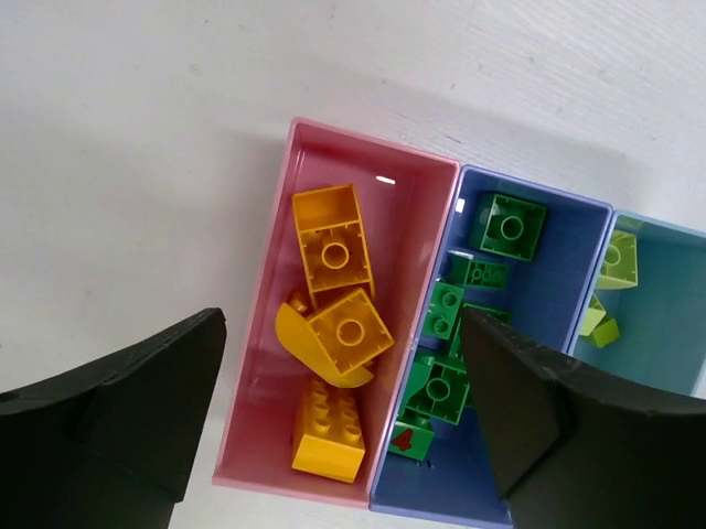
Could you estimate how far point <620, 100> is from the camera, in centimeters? 25.8
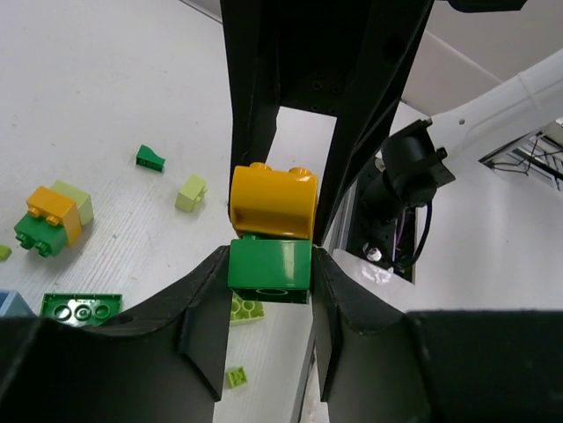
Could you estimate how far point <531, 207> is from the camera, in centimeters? 70.9
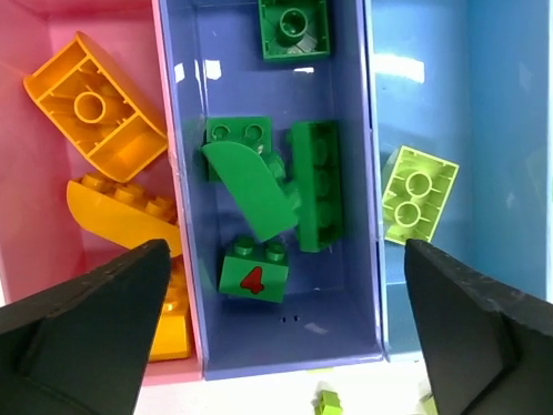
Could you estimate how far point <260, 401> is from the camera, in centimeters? 26.1
